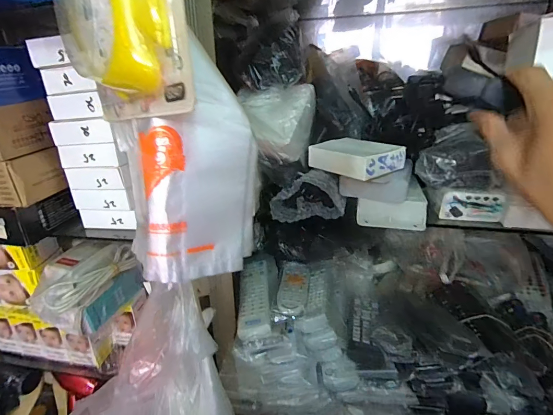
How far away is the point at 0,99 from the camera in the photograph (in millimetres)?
373

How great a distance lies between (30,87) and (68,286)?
0.294 metres

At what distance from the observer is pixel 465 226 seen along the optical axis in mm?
478

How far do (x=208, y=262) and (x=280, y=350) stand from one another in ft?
0.864

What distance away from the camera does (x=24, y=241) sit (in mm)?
439

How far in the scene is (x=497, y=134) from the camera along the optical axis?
340mm

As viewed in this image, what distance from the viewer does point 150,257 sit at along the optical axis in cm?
24.5

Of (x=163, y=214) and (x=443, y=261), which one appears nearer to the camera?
(x=163, y=214)

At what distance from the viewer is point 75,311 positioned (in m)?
0.511

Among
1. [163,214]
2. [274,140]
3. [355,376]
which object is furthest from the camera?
[355,376]

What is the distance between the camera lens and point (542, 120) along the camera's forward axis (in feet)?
0.969

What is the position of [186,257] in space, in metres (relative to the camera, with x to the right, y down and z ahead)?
(-0.068, 0.038, 0.253)

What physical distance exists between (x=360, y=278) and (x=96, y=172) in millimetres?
502

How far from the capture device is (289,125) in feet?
1.512

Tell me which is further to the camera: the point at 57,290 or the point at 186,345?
the point at 57,290

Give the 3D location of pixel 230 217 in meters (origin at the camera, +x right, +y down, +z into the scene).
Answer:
(-0.037, 0.008, 0.271)

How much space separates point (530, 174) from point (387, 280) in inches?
15.33

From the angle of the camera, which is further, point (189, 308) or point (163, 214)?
point (189, 308)

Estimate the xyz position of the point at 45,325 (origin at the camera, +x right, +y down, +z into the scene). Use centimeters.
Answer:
(-39.8, 20.3, 56.0)

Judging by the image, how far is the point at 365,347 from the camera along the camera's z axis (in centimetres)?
51.4

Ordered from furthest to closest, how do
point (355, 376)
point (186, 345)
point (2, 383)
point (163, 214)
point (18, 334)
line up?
point (2, 383) > point (18, 334) > point (355, 376) > point (186, 345) > point (163, 214)

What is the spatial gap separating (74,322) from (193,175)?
1.408 ft

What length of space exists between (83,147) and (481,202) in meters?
0.512
